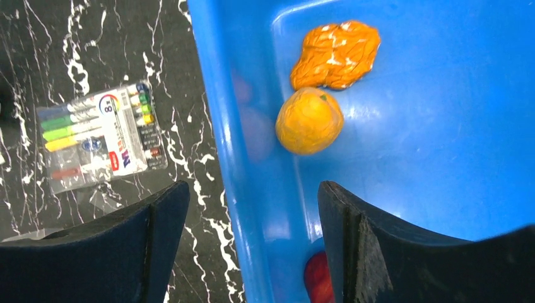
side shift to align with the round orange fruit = Right by 4.3 cm
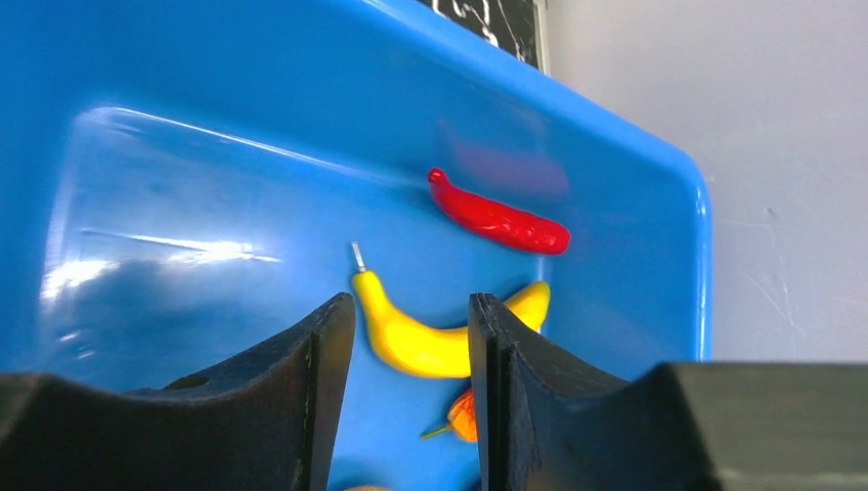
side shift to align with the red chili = Right by 7.0 cm
